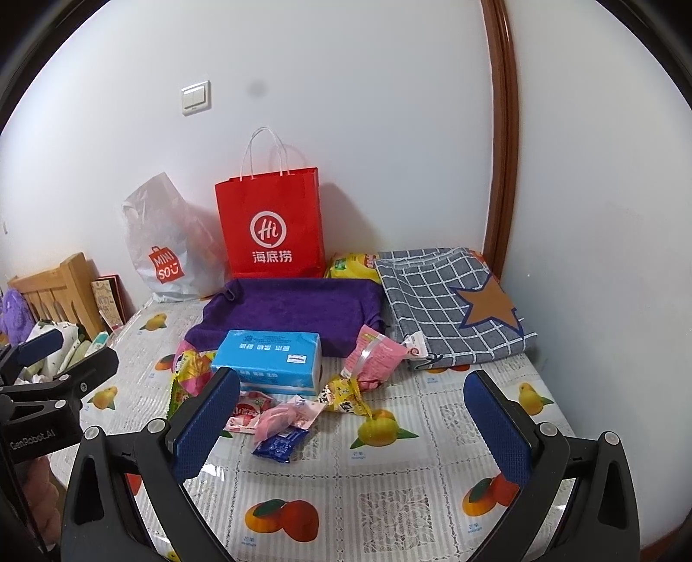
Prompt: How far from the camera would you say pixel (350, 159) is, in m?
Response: 0.588 m

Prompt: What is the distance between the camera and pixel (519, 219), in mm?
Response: 563 mm

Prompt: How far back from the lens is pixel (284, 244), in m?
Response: 0.568 m

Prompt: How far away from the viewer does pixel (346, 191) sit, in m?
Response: 0.628 m

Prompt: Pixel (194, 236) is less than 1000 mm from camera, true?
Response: Yes

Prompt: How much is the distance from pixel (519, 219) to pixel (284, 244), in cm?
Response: 58.1 cm

